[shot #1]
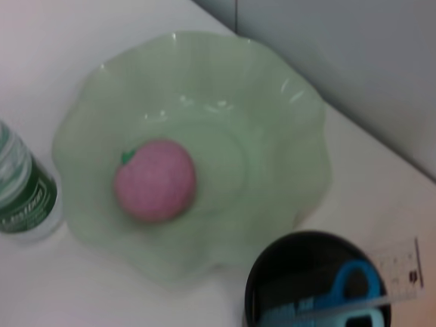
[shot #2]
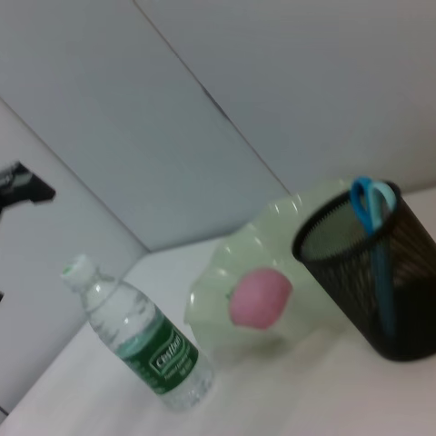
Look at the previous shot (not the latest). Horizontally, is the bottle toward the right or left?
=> left
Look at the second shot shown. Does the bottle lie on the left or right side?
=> left
